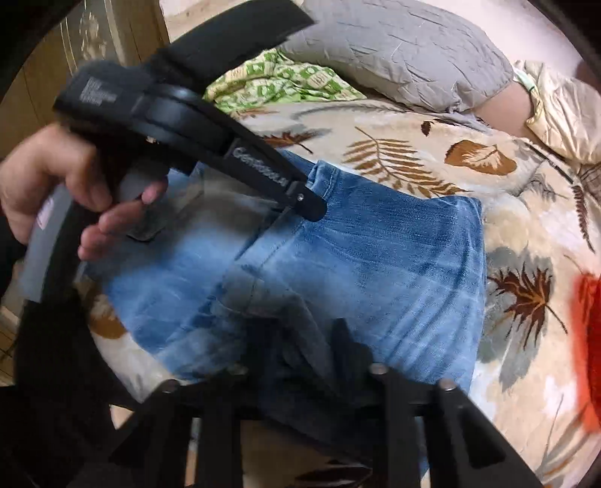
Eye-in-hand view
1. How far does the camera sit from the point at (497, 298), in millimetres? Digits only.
121
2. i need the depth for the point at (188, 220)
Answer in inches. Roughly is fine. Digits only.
6
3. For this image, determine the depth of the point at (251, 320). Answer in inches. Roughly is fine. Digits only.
4
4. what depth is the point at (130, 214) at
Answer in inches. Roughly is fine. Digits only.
4
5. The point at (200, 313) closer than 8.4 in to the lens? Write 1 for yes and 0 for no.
1
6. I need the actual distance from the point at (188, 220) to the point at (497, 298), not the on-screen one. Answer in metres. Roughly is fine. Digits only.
0.24
